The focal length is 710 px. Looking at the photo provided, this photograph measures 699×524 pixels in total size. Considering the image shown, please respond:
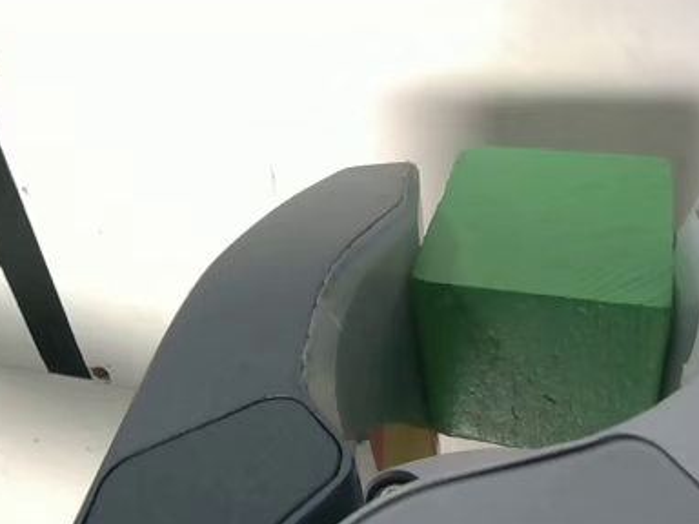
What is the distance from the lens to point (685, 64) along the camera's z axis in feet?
0.545

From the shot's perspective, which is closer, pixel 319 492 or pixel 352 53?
pixel 319 492

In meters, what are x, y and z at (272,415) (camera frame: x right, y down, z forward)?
(-0.008, 0.016, 0.075)

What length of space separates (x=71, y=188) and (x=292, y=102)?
0.088 m

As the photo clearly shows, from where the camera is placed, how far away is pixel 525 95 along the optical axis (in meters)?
0.182

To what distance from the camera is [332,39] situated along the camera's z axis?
7.33 inches

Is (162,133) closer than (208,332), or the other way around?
(208,332)

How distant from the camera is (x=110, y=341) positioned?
289 mm

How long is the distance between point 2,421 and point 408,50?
271 millimetres

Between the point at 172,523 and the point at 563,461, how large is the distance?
0.036 m

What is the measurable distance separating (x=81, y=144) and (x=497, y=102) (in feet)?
0.429

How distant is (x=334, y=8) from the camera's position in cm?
18.1

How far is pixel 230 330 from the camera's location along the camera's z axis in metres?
0.087

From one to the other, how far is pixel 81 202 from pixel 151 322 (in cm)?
5.5

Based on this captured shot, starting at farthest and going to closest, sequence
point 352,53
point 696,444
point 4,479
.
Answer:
point 4,479
point 352,53
point 696,444

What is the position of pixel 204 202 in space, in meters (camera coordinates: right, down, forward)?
(-0.046, -0.019, 0.232)

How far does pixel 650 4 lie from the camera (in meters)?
0.160

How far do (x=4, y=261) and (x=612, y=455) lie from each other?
0.858 feet

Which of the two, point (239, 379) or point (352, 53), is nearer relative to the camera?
point (239, 379)

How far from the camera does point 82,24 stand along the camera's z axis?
0.663ft

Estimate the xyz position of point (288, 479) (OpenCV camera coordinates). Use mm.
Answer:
(-6, 21, 69)

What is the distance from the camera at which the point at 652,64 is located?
0.168 metres

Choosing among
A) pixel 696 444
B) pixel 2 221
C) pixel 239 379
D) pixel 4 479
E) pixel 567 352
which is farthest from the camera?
pixel 4 479
